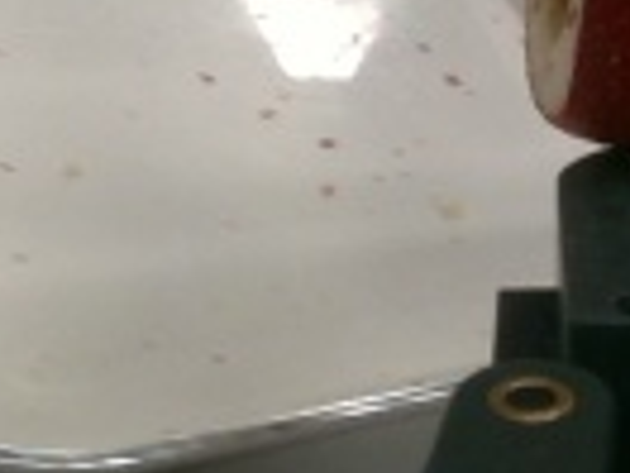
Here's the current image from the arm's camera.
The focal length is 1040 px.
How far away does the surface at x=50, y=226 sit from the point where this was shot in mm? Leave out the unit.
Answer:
163
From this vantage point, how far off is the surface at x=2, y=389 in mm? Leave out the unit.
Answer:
144
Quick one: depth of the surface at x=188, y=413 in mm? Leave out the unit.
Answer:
148
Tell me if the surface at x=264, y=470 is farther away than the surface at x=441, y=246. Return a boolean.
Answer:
false
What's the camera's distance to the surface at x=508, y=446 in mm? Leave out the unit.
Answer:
65
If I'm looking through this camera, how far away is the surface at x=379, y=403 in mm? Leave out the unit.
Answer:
138
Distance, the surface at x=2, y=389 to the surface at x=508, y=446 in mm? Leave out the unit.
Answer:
94
